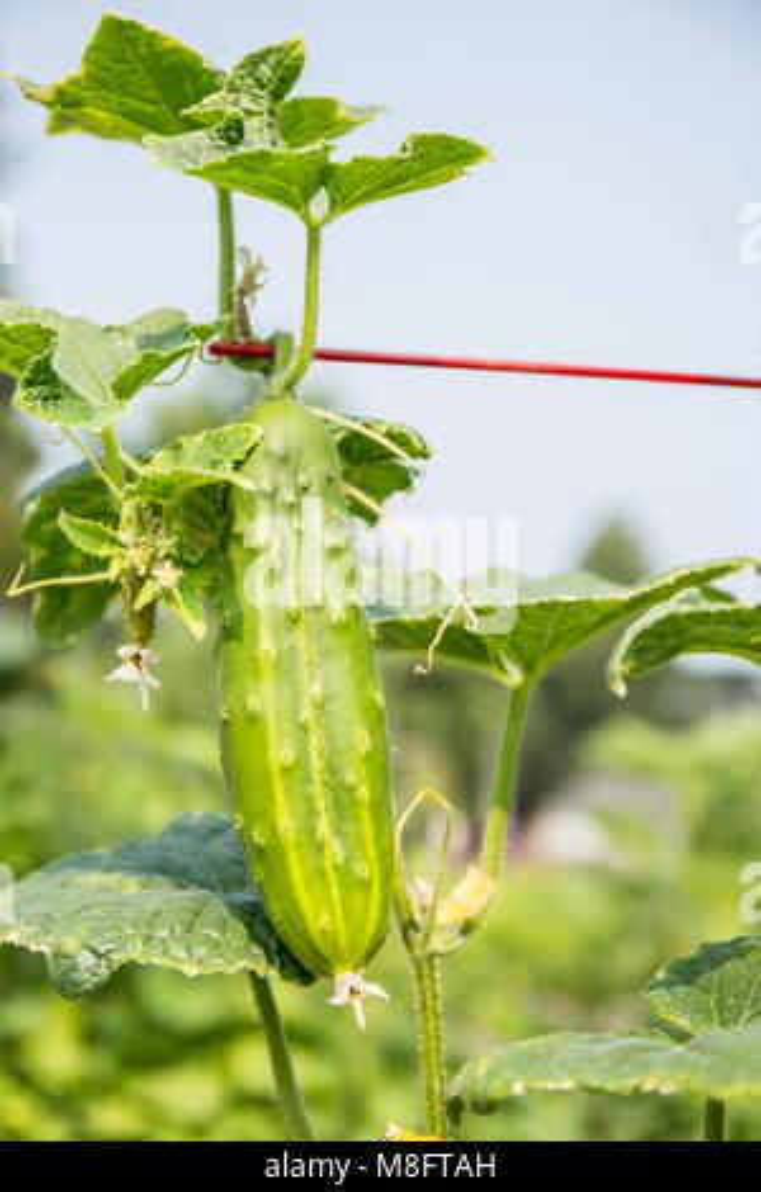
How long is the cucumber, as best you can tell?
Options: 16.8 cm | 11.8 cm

11.8 cm

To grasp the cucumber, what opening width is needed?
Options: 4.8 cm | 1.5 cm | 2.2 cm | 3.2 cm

3.2 cm

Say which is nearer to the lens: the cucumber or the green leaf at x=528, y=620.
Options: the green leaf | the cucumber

the cucumber

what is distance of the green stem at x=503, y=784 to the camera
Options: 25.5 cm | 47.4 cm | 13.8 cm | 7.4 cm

47.4 cm

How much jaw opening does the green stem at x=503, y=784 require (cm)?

0.4 cm

